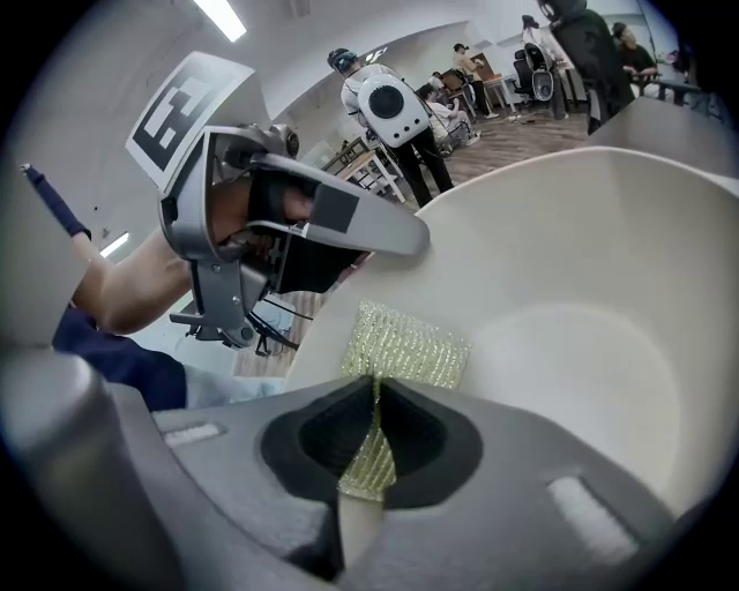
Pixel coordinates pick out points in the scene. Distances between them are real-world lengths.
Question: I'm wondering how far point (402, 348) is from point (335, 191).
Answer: ~10.2 cm.

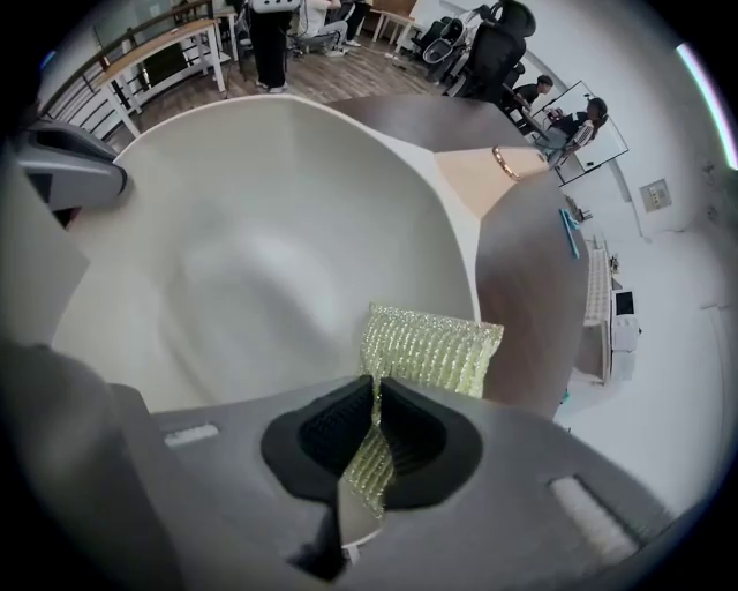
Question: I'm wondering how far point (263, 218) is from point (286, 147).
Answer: ~6.4 cm.

